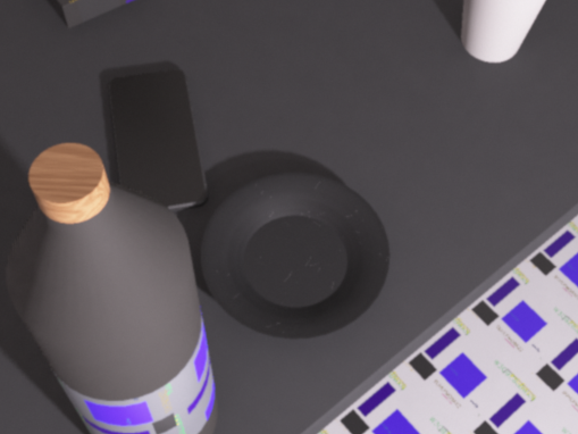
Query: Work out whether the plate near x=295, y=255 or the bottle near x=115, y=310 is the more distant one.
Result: The plate is further away.
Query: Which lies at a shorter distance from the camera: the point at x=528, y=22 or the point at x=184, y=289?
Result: The point at x=184, y=289, it seems.
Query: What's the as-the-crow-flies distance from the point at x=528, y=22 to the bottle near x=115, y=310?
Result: They're about 0.508 metres apart.
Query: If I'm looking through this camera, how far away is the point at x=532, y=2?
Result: Roughly 0.728 metres from the viewpoint.
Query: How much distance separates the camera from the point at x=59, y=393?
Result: Estimated at 0.641 metres.
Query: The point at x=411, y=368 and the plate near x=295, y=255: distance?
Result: Best guess: 0.796 metres.
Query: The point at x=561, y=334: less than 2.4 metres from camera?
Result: yes
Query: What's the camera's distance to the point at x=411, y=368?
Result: 1.435 metres, roughly.
